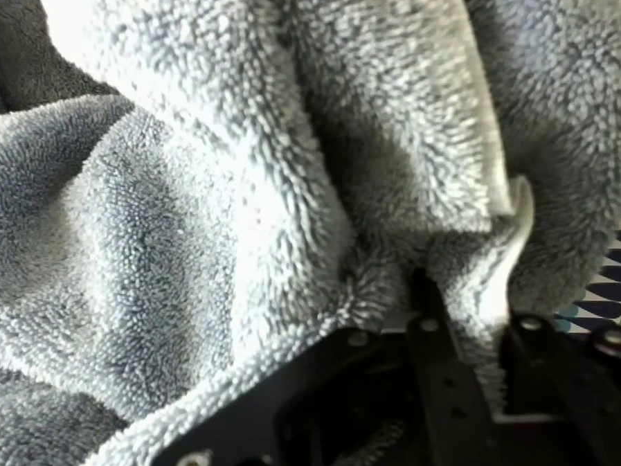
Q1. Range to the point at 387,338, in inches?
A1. I'd estimate 5.0 in.

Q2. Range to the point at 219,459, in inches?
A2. I'd estimate 3.4 in.

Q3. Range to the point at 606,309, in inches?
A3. I'd estimate 17.2 in.

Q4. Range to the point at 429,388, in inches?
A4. I'd estimate 3.7 in.

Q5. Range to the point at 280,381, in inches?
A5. I'd estimate 4.2 in.

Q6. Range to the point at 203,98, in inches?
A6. I'd estimate 4.3 in.

